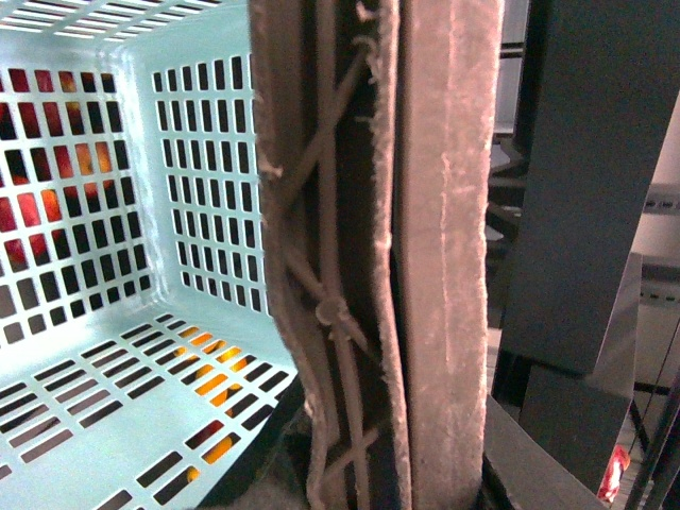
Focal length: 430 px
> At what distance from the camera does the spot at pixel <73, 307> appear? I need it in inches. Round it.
around 13in
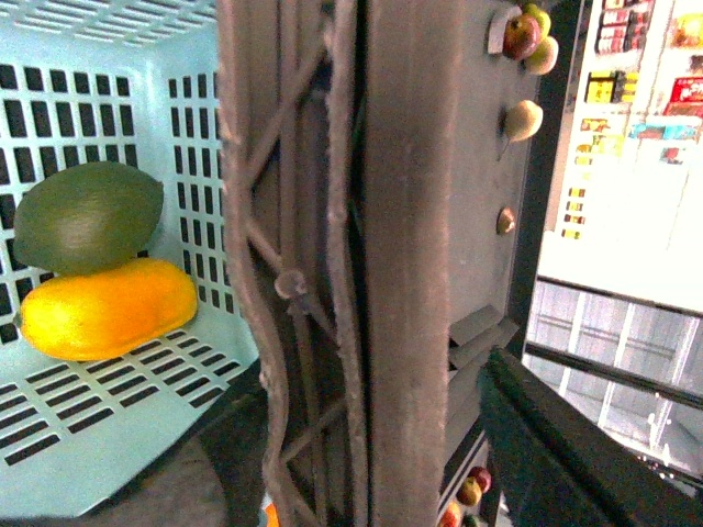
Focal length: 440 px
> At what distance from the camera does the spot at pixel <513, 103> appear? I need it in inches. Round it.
around 40in
